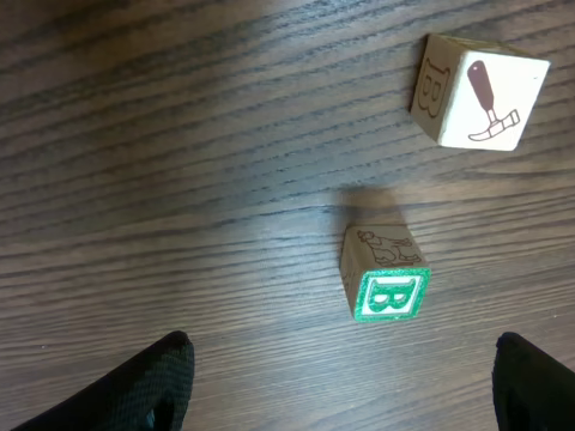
How far is the cream wooden cube @ [482, 78] from the end of the gripper fingers?
(A) 9.1 cm
(B) 5.6 cm
(A)
